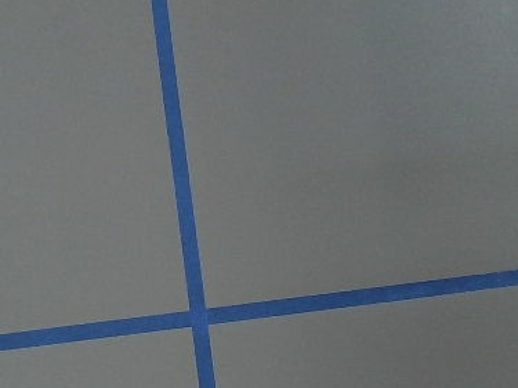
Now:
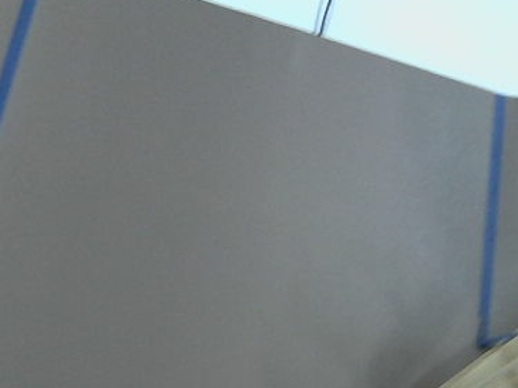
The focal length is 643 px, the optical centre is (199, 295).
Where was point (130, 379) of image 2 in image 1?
[396, 129]
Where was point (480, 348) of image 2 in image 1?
out of view
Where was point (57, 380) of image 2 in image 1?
[323, 155]
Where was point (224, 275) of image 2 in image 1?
out of view
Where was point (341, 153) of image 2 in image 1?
out of view
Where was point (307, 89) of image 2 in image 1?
out of view
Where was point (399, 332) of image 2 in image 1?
out of view
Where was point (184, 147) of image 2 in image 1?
out of view
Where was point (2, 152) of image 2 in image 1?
out of view
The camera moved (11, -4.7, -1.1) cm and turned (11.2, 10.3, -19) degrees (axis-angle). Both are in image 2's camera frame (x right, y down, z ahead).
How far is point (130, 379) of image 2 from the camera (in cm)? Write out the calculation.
Match in image 1: (396, 129)
Lens distortion: small
With the camera's turn undone = (396, 129) rotated by (-11.2, -10.3, 19) degrees = (294, 310)
Parallax in x = 294 - 130 = 164 px
Pixels from centre = 294 - 199 = 95 px
Depth = (focal length * move right - pixels from centre * move ahead) / parallax = (643 * 11 - 95 * (-1.1)) / 164 = (7073 - (-104.5)) / 164 = 7177.5 / 164 = 43.8 cm
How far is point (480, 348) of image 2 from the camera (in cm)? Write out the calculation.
Match in image 1: out of view, so can't triangulate
Depth by eye ~ 50.7 cm
